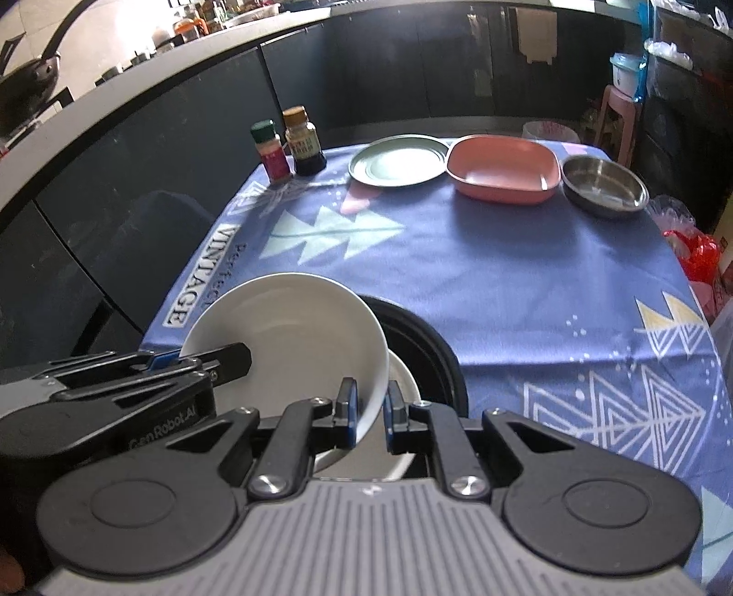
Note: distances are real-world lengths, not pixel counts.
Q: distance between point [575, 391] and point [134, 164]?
~0.632 meters
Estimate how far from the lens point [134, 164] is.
~0.413 meters
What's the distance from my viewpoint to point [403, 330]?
~0.222 meters
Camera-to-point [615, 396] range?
~0.198 meters
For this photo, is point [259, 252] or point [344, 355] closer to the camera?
Point [344, 355]
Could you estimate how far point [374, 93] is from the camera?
~1.496 meters
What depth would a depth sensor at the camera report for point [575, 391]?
~0.211 meters
